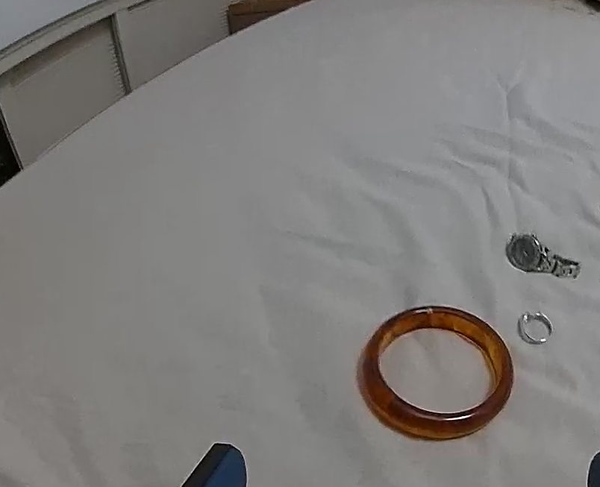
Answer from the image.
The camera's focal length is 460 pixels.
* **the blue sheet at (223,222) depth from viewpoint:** Not in frame
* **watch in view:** Yep
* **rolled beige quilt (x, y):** Not in frame
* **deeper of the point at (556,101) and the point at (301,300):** The point at (556,101)
